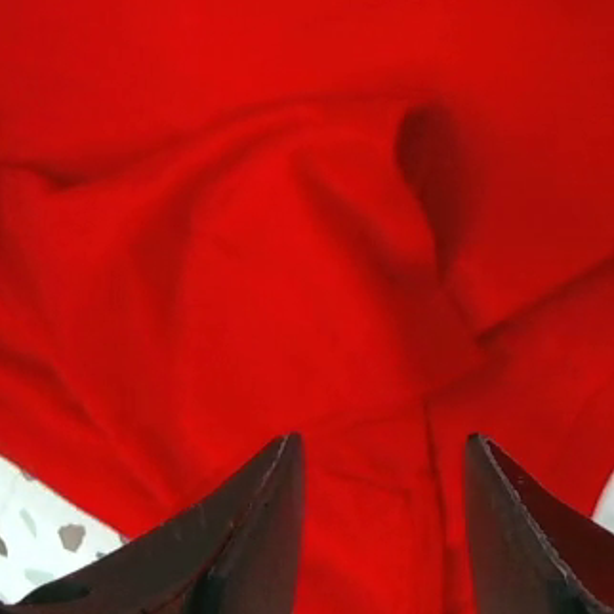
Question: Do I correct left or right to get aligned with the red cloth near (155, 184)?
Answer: left

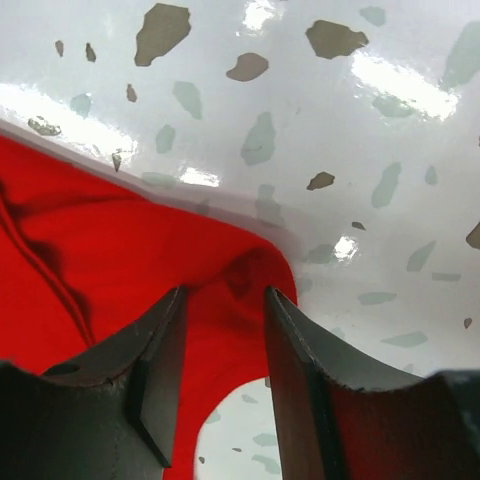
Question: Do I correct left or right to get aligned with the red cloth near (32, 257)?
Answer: left

